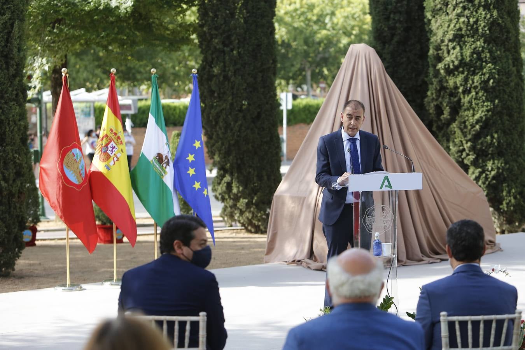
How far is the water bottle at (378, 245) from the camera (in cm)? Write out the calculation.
Endpoints: (377, 232), (377, 256)
Physical span ≈ 19.4 cm
Span in pixels = 256 − 232 = 24 px
Focal length ≈ 1480 px
Depth = focal length × physical span ÷ span in pixels = 1480 × 19.4 ÷ 24 = 1196.3 cm
